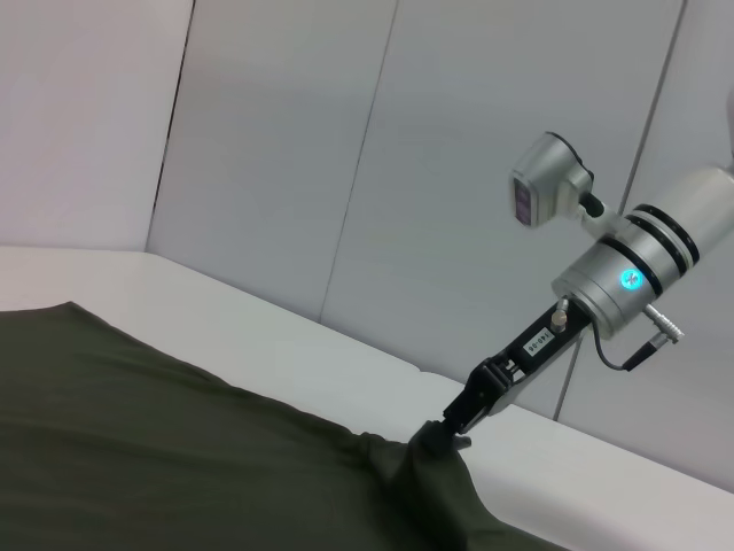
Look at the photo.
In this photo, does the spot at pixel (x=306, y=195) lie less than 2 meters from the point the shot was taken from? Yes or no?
Yes
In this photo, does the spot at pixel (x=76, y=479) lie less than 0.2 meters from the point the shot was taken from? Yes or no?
No
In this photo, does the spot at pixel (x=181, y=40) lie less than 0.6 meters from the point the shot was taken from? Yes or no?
No
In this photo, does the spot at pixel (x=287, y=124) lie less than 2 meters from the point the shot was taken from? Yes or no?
Yes
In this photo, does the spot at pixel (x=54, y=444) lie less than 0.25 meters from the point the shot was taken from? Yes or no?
No
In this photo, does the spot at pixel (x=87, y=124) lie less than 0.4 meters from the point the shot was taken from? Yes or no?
No
